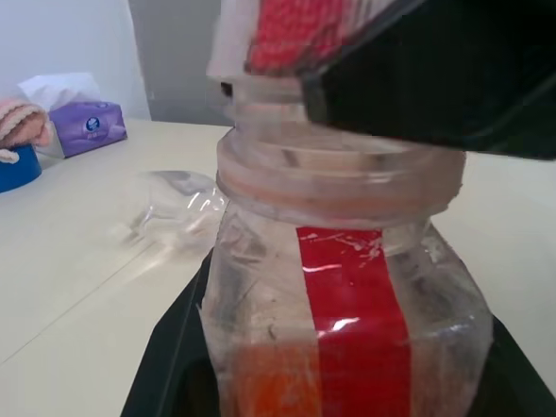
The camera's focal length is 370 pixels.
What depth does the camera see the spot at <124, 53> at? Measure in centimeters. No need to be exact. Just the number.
79

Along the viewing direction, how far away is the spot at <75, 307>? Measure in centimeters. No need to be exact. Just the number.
28

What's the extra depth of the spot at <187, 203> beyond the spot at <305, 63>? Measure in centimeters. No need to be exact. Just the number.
27

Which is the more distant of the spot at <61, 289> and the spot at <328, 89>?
spot at <61, 289>

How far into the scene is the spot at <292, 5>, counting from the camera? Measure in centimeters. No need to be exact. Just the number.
6

